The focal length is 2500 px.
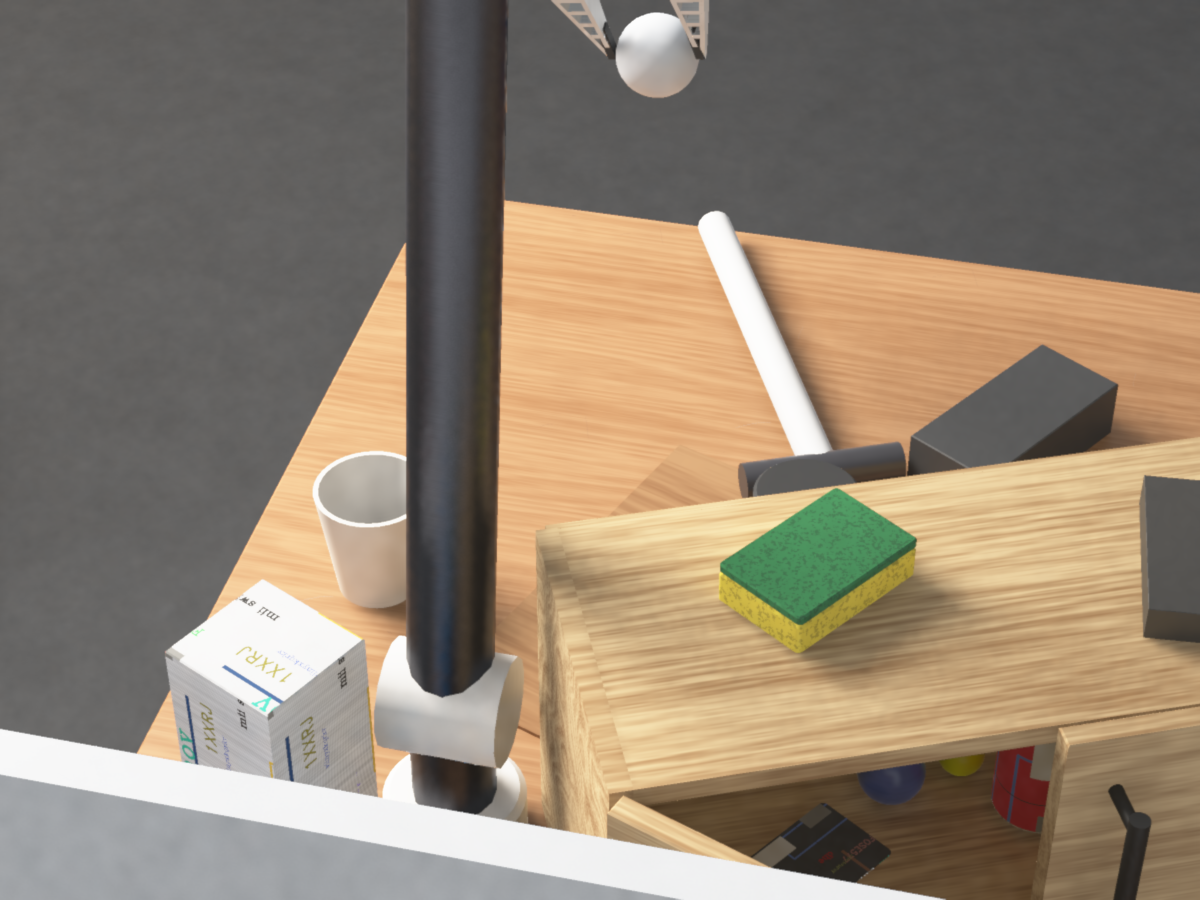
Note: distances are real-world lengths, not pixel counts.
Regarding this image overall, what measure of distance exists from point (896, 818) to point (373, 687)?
33.5cm

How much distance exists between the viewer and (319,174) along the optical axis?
3316mm

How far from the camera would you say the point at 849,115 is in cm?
342.8

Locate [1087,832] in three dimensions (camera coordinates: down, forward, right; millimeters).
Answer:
(192, 1259, 245)

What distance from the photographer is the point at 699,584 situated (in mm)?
1305

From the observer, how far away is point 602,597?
1.297 metres

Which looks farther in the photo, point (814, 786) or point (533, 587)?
point (533, 587)

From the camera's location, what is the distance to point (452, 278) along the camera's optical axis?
123.5cm

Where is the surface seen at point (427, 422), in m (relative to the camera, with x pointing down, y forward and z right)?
(-0.014, 1.279, -0.088)

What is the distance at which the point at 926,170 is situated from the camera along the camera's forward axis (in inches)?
130.79

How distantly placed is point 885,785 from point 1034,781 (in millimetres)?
85

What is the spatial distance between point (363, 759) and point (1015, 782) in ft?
1.217

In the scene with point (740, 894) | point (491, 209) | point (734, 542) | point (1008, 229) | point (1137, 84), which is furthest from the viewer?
point (1137, 84)

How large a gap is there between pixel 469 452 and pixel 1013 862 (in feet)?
1.325

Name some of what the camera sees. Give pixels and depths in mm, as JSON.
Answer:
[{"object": "cup", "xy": [356, 544], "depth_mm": 1561}, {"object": "card", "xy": [824, 847], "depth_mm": 1429}]

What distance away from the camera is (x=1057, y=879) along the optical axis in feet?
4.191

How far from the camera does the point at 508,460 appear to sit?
172.1 centimetres
